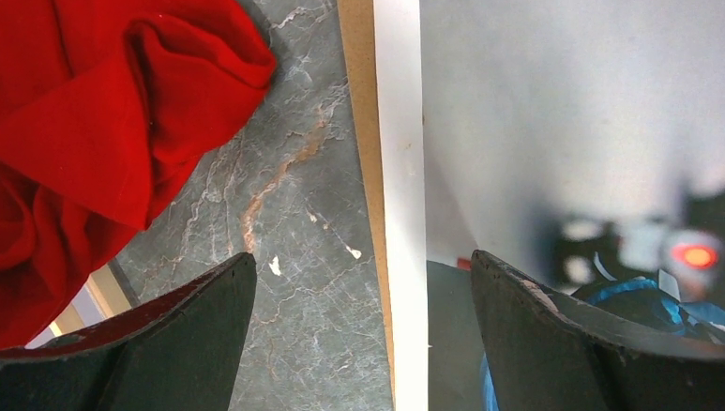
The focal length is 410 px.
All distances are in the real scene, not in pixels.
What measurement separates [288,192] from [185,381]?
0.103 m

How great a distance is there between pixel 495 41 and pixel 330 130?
7.0 cm

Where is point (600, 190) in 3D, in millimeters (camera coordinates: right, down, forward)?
(74, -5, 125)

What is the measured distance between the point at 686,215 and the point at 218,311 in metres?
0.137

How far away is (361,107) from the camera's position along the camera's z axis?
15.3cm

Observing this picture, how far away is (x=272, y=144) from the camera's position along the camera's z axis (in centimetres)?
17.9

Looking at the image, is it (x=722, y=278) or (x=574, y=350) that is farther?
(x=722, y=278)

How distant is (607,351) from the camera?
6.5cm

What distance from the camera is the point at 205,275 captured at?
0.393ft

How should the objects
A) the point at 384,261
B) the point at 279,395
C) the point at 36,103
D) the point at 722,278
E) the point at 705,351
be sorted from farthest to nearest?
the point at 279,395, the point at 36,103, the point at 384,261, the point at 722,278, the point at 705,351

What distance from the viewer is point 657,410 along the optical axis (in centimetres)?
5.4

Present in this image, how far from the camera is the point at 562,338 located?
0.079 metres

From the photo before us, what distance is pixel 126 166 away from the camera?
184 mm

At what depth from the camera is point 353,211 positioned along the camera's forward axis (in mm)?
171

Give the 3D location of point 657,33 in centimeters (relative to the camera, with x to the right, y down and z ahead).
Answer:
(7.8, -4.6, 10.6)

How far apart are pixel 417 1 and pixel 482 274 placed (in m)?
0.092

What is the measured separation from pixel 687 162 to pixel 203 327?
138 millimetres

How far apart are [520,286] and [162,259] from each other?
0.693 feet

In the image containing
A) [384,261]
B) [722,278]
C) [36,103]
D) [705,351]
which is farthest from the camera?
[36,103]

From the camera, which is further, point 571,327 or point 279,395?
point 279,395

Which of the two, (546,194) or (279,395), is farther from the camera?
(279,395)

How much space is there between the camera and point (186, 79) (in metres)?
0.160

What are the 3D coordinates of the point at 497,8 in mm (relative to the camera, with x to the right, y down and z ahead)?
(41, -59, 121)
